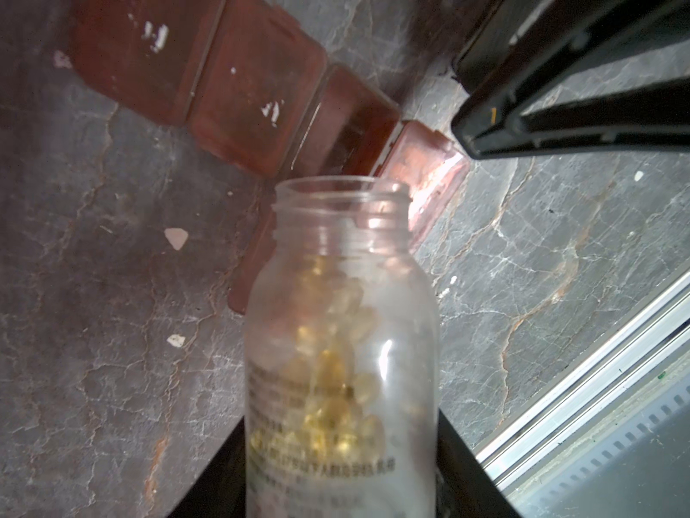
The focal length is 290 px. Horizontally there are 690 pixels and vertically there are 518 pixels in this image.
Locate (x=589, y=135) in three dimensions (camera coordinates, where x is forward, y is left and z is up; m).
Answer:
(0.072, -0.060, 0.028)

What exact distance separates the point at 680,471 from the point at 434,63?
16.87 inches

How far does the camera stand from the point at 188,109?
0.264ft

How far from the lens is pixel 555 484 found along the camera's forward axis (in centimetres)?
25.3

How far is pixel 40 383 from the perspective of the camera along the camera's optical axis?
13.1 centimetres

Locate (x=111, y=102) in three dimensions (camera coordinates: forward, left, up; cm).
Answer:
(9.5, 7.7, 4.8)

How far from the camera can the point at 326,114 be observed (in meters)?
0.09

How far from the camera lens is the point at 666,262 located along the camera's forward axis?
0.17 m

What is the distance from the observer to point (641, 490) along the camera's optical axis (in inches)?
11.40

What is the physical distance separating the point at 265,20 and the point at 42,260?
11.7cm

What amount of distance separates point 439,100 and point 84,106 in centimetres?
12.5

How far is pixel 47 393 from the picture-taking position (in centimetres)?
13.4

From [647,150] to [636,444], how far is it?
0.994 ft

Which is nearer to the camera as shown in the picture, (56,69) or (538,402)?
(56,69)

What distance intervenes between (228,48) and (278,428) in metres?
0.09

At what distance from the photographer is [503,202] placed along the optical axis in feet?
0.45

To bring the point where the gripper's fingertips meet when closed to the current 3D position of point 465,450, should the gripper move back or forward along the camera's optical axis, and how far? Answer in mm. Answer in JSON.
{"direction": "back", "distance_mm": 20}

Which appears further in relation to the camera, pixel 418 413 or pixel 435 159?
pixel 435 159

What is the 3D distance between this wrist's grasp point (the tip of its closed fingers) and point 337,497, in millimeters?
37

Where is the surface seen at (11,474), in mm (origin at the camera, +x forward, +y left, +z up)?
(149, 173, -104)

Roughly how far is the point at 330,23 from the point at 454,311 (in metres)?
0.13

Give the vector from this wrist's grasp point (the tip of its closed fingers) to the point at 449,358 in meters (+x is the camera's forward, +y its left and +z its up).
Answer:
(0.079, -0.063, -0.005)

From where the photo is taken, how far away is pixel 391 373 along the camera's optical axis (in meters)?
0.06

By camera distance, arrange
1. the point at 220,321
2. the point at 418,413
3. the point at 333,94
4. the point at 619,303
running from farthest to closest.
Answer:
1. the point at 619,303
2. the point at 220,321
3. the point at 333,94
4. the point at 418,413

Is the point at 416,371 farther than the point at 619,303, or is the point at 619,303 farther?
the point at 619,303

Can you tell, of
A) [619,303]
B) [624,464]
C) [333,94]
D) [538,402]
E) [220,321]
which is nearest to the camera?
[333,94]

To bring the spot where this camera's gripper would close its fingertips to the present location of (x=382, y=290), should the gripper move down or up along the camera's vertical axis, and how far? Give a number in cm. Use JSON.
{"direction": "up", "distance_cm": 4.4}
